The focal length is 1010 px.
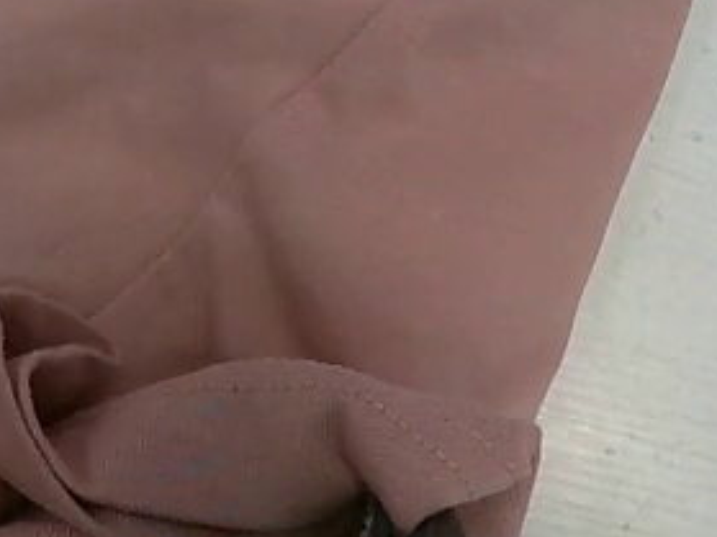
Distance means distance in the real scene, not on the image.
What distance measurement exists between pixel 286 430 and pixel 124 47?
0.076m

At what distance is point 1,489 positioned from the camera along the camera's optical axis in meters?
0.162

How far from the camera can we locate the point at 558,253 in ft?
0.615

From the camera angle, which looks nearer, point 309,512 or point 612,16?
point 309,512

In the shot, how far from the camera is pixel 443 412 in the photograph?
14.8 cm

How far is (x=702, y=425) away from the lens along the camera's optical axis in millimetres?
200

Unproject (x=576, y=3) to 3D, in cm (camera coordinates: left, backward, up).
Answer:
(-4.1, -19.1, 4.8)

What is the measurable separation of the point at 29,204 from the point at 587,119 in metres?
0.101

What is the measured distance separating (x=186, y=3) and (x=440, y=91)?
4.6cm

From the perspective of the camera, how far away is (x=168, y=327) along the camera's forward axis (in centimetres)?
17.6

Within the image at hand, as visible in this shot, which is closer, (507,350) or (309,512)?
(309,512)

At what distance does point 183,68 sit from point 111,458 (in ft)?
0.232

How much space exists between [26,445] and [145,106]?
0.064 m

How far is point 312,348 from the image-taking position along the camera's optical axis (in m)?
0.176

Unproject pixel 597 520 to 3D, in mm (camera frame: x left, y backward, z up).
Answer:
(-48, -196, -51)

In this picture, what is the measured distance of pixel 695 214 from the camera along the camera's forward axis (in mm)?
206

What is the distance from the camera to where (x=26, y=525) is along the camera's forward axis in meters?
0.160

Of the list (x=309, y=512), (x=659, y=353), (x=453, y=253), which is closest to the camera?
(x=309, y=512)

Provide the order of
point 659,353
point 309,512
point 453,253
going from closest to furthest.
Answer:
point 309,512 < point 453,253 < point 659,353

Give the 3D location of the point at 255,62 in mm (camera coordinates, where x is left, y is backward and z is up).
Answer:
(17, -185, 35)

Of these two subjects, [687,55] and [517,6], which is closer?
[517,6]

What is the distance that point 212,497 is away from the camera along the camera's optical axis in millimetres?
152

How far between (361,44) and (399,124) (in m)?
0.016
